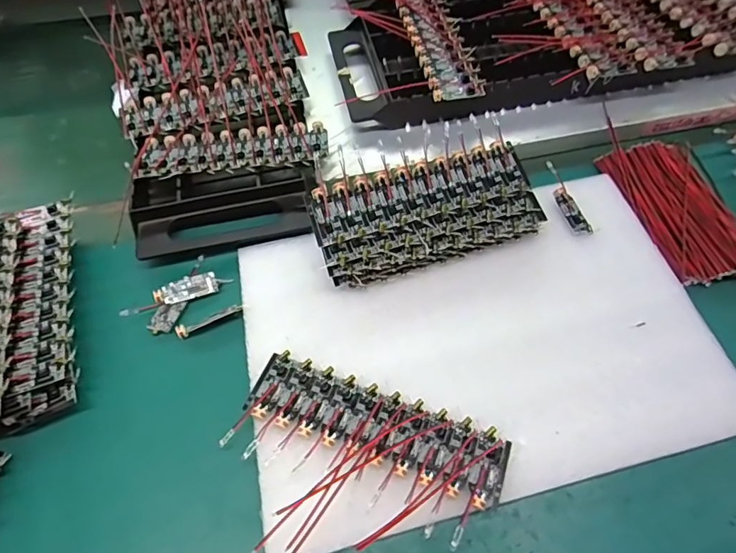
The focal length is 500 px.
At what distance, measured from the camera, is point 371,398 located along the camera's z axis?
0.326 m

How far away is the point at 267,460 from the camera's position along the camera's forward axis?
1.020ft

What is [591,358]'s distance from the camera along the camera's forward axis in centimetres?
33.8

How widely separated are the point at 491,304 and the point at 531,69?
0.778ft

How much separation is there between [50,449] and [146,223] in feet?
0.550

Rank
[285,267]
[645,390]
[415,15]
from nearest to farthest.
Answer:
[645,390]
[285,267]
[415,15]

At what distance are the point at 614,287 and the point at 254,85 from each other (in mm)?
358

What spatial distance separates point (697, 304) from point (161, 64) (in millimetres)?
513

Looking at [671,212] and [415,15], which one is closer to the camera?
[671,212]

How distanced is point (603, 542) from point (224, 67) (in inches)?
19.18

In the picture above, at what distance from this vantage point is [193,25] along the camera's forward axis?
1.691 ft

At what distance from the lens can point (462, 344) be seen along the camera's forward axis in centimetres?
34.5

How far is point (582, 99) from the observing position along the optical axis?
45.2cm

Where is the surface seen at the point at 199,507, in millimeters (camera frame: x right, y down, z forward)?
(-102, 140, 317)

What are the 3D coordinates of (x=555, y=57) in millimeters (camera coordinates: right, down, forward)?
(175, -203, 445)

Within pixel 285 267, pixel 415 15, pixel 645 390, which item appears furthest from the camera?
pixel 415 15

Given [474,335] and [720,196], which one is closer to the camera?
[474,335]

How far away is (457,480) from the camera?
0.297 meters

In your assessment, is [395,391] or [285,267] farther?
[285,267]

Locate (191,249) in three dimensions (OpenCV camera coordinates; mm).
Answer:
(-140, -22, 405)

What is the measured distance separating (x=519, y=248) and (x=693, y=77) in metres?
0.271

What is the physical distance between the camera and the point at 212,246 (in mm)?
405

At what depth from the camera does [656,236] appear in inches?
15.29
